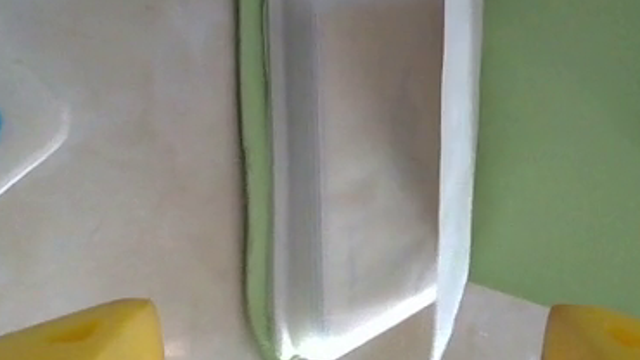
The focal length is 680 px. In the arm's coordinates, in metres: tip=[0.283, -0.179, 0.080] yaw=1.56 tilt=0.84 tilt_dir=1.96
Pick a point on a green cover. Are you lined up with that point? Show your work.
Green cover: at (621, 70)
Spot straight below the gripper: (121, 218)
Error right in the image ~ 0.105 m
Error up in the image ~ 0.027 m
Image right, in the arm's axes = (cos(yaw), sin(yaw)) = (cos(1.56), sin(1.56)) = (0.011, 1.000)
Image up, in the arm's axes = (-sin(yaw), cos(yaw)) = (-1.000, 0.011)
Move = error right * image right + error up * image up = 0.105 * (0.011, 1.000) + 0.027 * (-1.000, 0.011) = (-0.026, 0.105) m
New position = tip + move = (0.283, -0.179) + (-0.026, 0.105) = (0.257, -0.074) m
Distance to move = sqrt((-0.026)**2 + 0.105**2) = 0.108 m
Lined up (within 0.02 m)? 0.108 >= 0.02, so no
